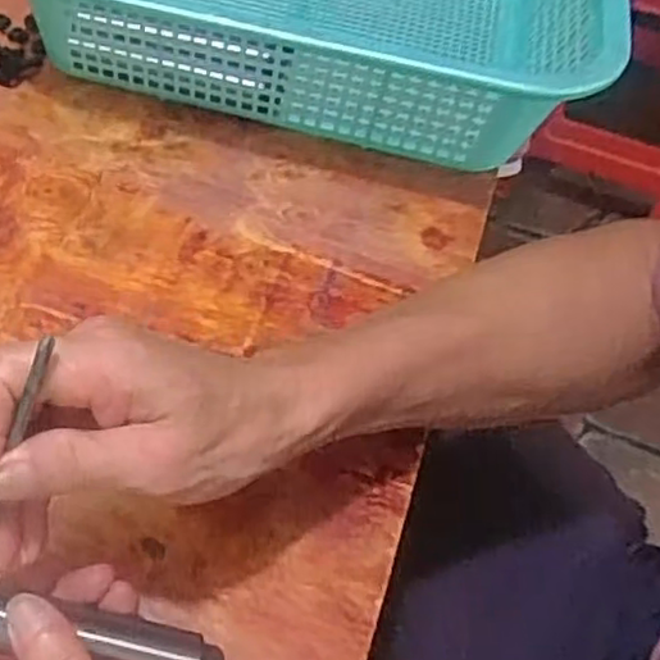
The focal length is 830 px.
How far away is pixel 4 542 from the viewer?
0.299 m

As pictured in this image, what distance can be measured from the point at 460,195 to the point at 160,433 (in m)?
0.319

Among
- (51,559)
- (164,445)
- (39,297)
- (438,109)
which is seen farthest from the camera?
(438,109)

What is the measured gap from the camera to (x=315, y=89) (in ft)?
1.749

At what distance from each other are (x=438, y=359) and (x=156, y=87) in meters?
0.285

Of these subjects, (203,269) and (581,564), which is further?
(581,564)

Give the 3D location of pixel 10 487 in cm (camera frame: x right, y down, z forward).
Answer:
(-11.2, 5.6, 27.8)

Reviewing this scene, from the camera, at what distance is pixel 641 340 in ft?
1.384

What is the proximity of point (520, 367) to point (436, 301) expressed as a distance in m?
0.049

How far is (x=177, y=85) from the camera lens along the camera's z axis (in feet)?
1.770

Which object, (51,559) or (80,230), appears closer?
(51,559)

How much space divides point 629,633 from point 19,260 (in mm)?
400

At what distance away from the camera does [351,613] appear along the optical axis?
39.0cm

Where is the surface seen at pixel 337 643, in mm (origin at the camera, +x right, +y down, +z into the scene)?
(0, 138, 381)

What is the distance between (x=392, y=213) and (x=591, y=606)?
25.6cm

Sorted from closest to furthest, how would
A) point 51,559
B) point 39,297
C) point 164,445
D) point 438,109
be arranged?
point 164,445, point 51,559, point 39,297, point 438,109

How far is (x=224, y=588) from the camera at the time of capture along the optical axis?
384mm

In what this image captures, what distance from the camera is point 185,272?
0.480m

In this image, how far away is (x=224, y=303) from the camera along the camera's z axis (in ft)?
1.556

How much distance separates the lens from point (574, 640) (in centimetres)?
51.9

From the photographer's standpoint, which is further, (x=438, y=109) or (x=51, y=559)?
(x=438, y=109)

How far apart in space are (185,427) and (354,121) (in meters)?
0.302

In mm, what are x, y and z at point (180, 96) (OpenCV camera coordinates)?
(-102, -157, 544)
